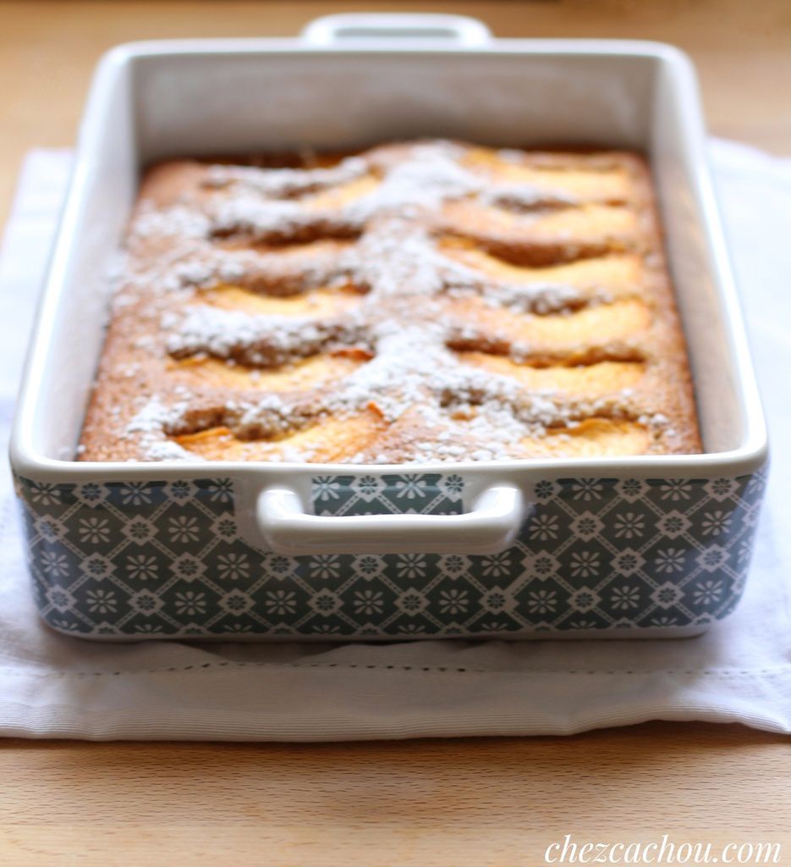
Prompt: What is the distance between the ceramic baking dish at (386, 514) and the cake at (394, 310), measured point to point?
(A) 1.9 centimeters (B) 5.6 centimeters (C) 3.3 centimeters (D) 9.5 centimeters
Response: (D) 9.5 centimeters

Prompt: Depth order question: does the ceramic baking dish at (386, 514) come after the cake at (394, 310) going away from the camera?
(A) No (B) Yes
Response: (A) No

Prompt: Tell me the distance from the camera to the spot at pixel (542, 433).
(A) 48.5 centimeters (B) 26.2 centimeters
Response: (A) 48.5 centimeters

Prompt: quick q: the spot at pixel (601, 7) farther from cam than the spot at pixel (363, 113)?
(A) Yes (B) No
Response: (A) Yes

